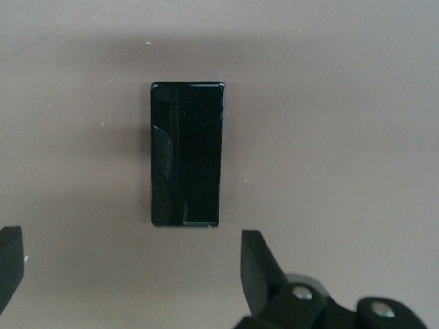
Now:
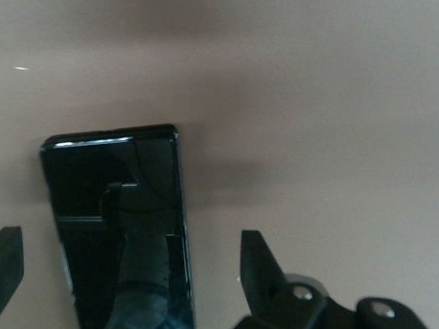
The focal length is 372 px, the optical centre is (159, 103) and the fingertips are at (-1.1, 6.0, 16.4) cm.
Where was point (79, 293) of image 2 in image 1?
[154, 188]
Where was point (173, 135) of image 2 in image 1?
[221, 85]
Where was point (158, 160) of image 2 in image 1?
[212, 100]
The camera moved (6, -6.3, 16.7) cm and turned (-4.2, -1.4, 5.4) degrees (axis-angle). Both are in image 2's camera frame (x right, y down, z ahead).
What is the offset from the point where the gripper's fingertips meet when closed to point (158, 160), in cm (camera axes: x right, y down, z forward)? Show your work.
Same point in image 1: (212, 100)
Lens distortion: small
With the camera's turn undone = (212, 100) rotated by (4.2, 1.4, -5.4) degrees = (220, 67)
Disparity in y = 67 − 160 = -93 px
Pixels from centre = 67 − 103 = -36 px
Depth = (focal length × move down − pixels from centre × move ahead) ÷ disparity = (372 × (-6.3) − (-36) × 16.7) ÷ (-93) = (-2343.6 − (-601.2)) ÷ (-93) = -1742.4 ÷ (-93) = 18.7 cm
Right of the camera = (x − centre x) × depth ÷ focal length = (158 − 159) × 18.7 ÷ 372 = -0.1 cm
Down from the camera = (y − centre y) × depth ÷ focal length = (160 − 103) × 18.7 ÷ 372 = 2.9 cm
Offset = (right, down, depth) − fingertips = (-0.1, 2.9, 18.7) − (-1.1, 6.0, 16.4) = (1.0, -3.1, 2.3) cm
Between the fingers? no
